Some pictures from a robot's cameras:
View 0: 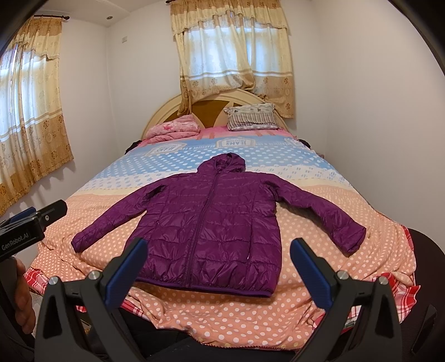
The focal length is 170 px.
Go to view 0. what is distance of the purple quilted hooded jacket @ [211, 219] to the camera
approximately 472 mm
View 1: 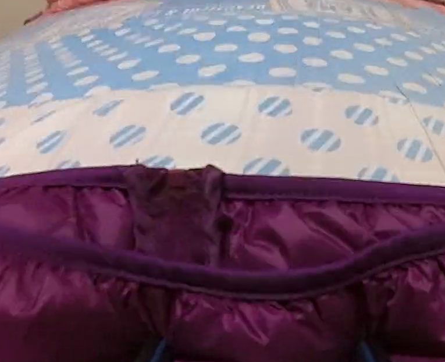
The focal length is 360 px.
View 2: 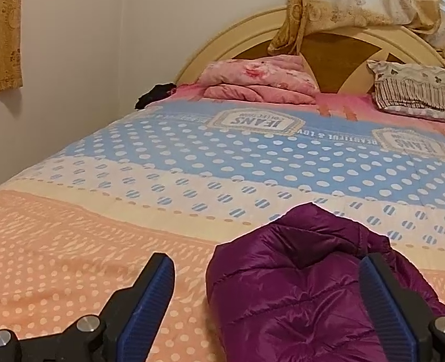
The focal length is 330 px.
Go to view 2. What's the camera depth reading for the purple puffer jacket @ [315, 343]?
approximately 236 mm
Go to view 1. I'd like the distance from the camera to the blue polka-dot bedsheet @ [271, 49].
approximately 425 mm
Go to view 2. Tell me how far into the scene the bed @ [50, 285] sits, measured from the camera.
approximately 383 mm
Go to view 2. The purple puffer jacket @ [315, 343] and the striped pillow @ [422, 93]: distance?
approximately 1633 mm
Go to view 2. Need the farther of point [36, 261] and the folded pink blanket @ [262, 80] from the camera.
the folded pink blanket @ [262, 80]
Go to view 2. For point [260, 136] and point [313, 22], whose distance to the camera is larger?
point [313, 22]
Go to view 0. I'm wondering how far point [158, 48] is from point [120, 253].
approximately 2374 mm
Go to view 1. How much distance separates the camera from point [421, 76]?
approximately 367 mm
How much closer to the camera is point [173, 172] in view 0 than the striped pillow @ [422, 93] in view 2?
552 mm
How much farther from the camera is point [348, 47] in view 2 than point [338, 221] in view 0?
1255 mm
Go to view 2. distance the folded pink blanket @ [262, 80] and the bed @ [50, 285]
approximately 1292 mm
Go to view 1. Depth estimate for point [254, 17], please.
approximately 577 mm
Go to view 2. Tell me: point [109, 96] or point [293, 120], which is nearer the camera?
point [293, 120]
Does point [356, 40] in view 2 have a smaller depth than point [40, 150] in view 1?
no
